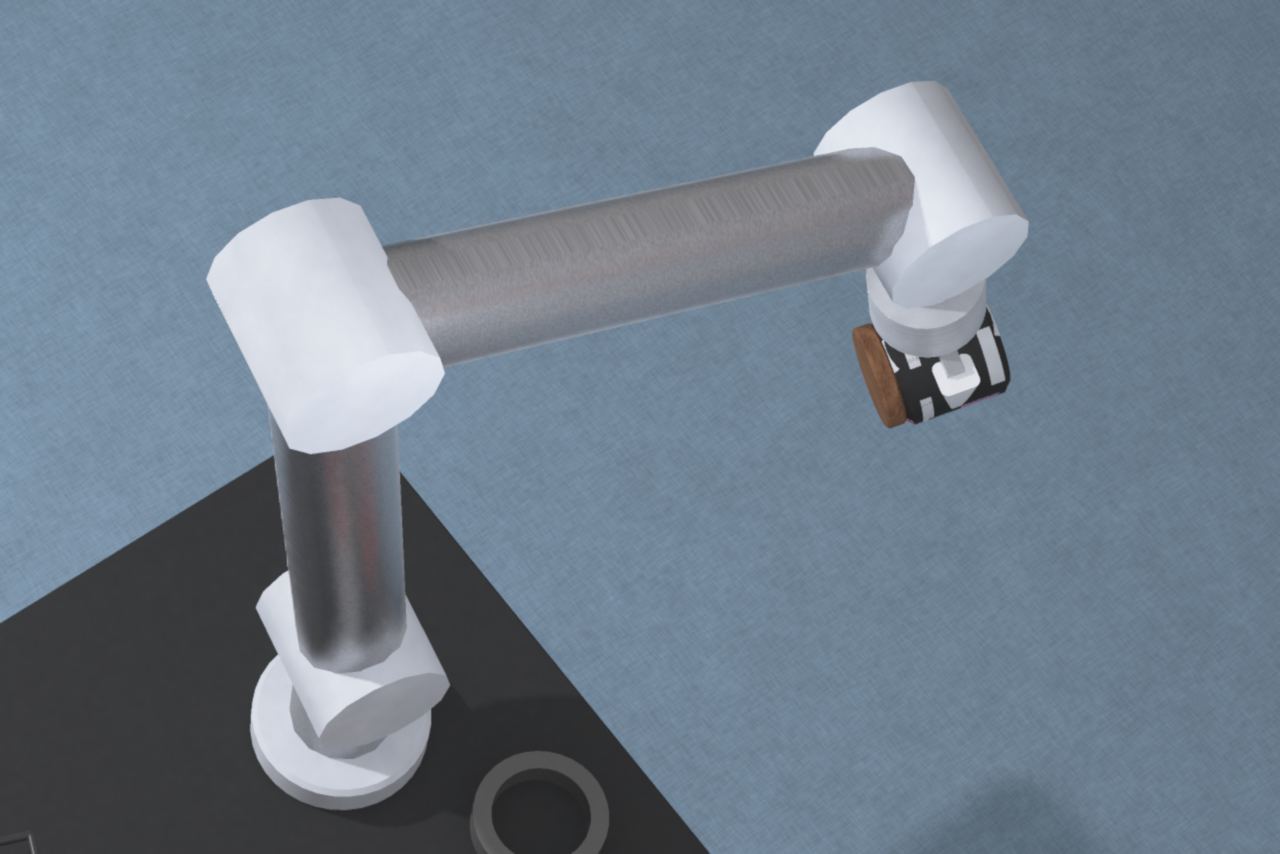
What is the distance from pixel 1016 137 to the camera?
3.74 m

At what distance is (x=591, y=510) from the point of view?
3.45 meters

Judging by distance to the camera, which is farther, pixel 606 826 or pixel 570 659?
pixel 570 659

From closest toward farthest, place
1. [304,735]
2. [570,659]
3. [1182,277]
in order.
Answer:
[304,735] < [570,659] < [1182,277]

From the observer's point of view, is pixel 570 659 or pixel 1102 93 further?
pixel 1102 93

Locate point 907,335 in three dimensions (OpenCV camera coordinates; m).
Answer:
(0.188, -0.064, 2.402)

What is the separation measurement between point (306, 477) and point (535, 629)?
4.139ft

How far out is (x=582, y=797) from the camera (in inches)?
102.80

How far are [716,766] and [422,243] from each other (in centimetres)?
138.0

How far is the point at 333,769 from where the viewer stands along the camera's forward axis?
8.437 feet

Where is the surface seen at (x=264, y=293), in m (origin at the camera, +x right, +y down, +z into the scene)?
(-0.218, -0.078, 1.989)

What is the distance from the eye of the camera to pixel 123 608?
264.7 cm

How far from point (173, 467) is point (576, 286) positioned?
1400mm

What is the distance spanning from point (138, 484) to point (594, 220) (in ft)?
4.55

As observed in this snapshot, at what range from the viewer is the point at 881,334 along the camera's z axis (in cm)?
243.5

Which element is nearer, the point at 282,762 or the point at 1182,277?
the point at 282,762

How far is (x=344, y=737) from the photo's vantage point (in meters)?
2.48

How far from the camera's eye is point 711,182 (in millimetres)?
2173

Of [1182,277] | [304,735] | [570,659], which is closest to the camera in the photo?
[304,735]

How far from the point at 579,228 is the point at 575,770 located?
641 mm

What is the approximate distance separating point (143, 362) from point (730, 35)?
760mm

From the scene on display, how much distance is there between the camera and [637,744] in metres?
3.34

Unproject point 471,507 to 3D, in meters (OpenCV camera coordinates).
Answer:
(-0.169, 0.081, 3.436)
